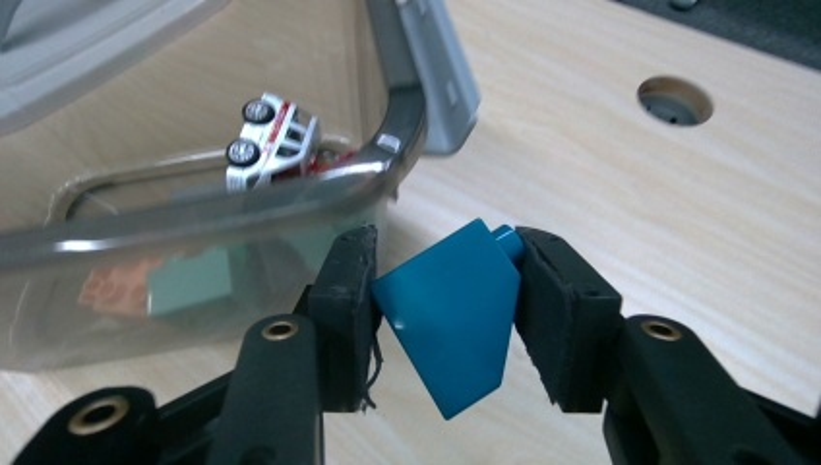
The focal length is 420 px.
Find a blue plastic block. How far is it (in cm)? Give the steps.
Pixel: (450, 320)
Edge pixels: (428, 249), (503, 376)
Span in the image = sqrt((503 - 428)^2 + (376 - 249)^2) = 147 px
Actual span: about 3.1 cm
Distance = focal length * actual span / span in the image = 420 * 3.1 / 147 = 8.9 cm
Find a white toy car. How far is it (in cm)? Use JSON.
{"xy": [270, 132], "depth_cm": 22.3}
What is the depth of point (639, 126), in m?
0.278
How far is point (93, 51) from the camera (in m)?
0.321
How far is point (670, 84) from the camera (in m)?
0.305
